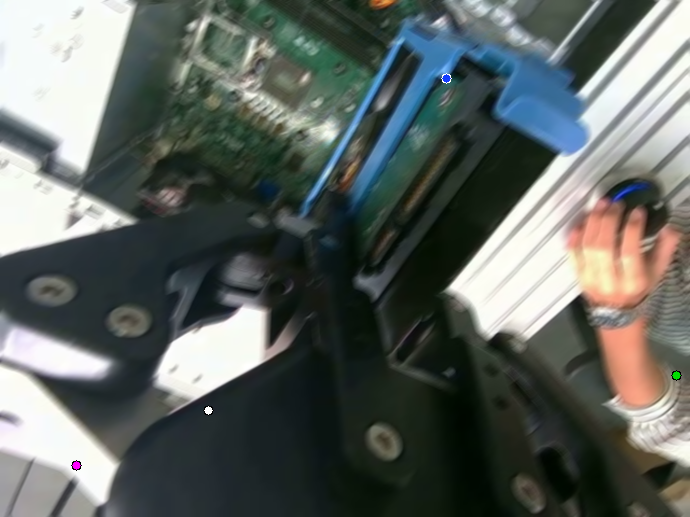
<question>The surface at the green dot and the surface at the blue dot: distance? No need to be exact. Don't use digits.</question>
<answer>twenty-eight inches</answer>
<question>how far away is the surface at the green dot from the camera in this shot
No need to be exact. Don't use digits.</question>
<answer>twenty-four inches</answer>
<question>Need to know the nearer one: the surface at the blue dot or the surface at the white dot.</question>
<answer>the surface at the white dot</answer>
